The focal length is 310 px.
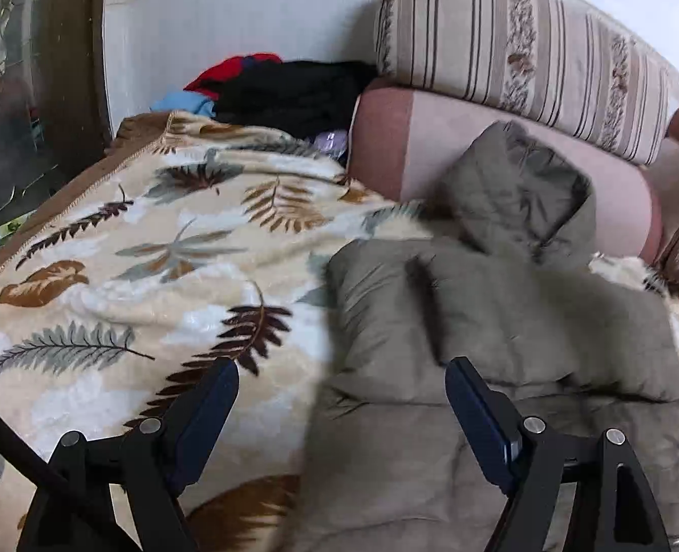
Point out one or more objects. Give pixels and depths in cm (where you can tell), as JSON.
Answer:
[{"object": "leaf-print blanket", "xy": [107, 293], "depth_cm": 27.1}, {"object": "grey-green hooded jacket", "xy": [522, 334]}, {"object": "pink bolster", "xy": [395, 151], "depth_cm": 49.6}]

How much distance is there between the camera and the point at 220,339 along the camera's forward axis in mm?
256

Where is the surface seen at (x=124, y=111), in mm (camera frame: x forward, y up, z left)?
(749, 550, 721)

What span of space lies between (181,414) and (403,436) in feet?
0.521

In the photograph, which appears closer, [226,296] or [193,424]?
[193,424]

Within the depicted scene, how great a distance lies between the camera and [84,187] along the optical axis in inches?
16.54

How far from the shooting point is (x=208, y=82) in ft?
2.011

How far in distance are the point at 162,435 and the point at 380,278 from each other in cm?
21.9

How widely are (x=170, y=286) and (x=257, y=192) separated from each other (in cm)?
21.4

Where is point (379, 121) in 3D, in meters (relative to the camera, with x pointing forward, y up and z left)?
(0.499, 0.271, -0.070)

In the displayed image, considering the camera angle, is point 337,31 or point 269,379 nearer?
point 269,379

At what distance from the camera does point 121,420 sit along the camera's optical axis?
7.19 inches

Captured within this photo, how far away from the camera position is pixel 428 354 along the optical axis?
0.206 meters

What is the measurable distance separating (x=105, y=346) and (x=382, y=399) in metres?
0.254

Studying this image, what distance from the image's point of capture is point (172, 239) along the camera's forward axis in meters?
0.357

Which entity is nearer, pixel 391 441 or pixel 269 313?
pixel 391 441

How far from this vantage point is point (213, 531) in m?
0.140

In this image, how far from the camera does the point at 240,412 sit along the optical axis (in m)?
0.213
